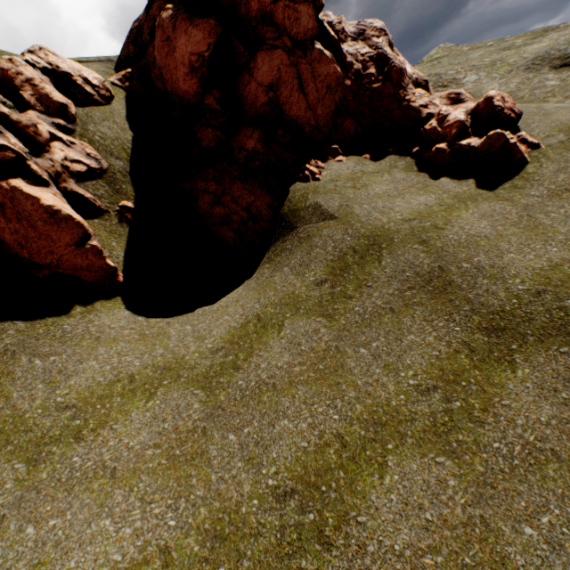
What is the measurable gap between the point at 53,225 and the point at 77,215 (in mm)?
583

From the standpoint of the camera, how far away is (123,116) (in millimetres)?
10633

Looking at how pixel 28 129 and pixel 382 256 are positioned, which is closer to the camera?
pixel 382 256

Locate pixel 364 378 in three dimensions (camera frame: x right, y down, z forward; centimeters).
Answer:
(153, 180, 547)

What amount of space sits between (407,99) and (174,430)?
13129mm

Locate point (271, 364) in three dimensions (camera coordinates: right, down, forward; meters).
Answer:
(-0.29, 1.66, 5.95)

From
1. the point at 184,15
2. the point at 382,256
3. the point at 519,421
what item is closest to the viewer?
the point at 519,421

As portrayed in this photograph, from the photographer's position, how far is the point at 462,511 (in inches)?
158

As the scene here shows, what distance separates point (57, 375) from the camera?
618 centimetres

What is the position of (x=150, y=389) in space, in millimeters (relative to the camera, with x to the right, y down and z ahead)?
(-2789, 2177, 5930)

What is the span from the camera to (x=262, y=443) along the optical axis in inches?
198

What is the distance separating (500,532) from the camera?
3830mm

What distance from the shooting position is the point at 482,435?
4562mm

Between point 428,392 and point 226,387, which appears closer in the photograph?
point 428,392

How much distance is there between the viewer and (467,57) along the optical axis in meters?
41.1

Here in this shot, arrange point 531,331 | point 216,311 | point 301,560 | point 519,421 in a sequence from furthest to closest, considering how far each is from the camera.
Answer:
point 216,311, point 531,331, point 519,421, point 301,560

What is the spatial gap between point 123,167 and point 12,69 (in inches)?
147

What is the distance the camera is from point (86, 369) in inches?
248

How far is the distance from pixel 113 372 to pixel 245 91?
33.4 feet

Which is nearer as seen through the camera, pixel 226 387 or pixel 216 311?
pixel 226 387

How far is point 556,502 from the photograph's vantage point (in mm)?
3908

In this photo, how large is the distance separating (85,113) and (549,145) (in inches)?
591

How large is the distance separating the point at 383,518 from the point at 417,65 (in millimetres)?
66438
